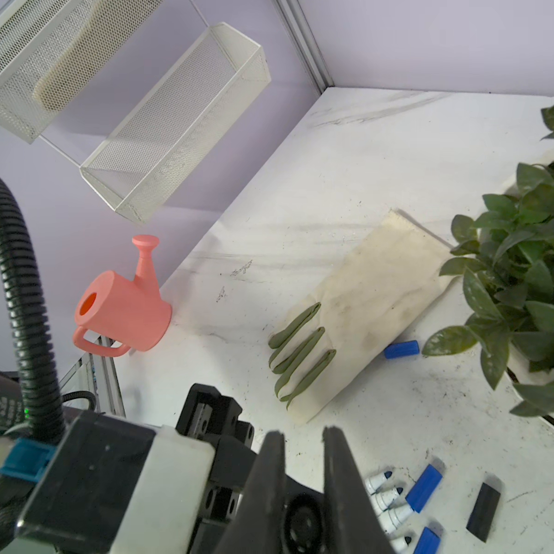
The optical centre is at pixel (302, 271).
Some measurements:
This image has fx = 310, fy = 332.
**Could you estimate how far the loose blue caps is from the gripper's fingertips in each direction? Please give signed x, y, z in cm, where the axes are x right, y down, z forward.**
(10.3, 11.7, 15.9)

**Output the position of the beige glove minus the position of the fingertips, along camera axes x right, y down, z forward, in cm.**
(7.8, -0.8, 26.2)

